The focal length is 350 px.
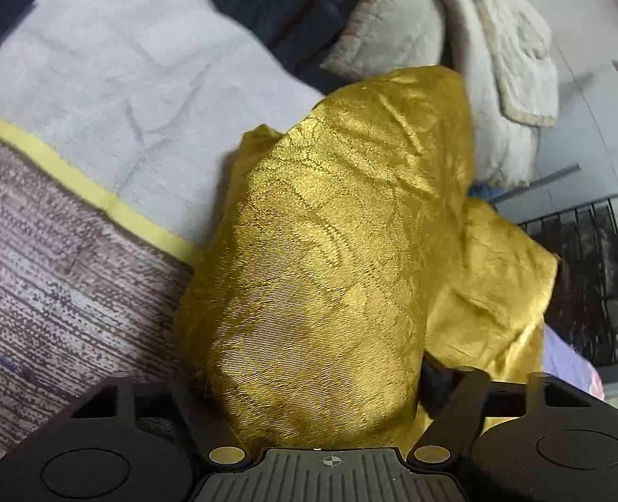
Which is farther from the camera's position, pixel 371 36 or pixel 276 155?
pixel 371 36

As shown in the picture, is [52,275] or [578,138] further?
[578,138]

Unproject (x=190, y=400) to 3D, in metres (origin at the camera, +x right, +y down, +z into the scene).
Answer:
(-0.032, 0.039, 0.084)

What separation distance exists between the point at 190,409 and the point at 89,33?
21.3 centimetres

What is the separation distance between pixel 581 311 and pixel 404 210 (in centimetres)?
96.0

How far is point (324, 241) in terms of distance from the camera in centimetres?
10.7

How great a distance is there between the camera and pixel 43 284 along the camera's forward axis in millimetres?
119

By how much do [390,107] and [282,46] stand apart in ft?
1.72

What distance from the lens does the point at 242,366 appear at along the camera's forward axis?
0.09 metres

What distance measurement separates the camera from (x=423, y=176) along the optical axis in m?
0.13

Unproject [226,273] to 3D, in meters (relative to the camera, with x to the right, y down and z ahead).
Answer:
(-0.024, 0.007, 0.102)

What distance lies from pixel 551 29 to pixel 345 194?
3.836ft

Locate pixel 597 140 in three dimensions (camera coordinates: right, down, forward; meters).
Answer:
(0.959, -0.389, 0.838)

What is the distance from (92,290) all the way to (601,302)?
1037 mm

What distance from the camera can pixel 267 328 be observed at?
0.10 m

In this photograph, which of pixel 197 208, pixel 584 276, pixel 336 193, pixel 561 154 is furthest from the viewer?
pixel 561 154

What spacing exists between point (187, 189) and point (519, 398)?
0.561ft

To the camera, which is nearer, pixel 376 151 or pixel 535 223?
pixel 376 151

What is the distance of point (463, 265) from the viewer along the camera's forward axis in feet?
0.56

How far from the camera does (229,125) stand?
20.1 centimetres

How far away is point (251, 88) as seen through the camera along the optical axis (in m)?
0.22

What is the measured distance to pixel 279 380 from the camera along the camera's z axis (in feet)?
0.30

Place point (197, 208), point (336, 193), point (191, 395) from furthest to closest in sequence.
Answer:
point (197, 208), point (336, 193), point (191, 395)
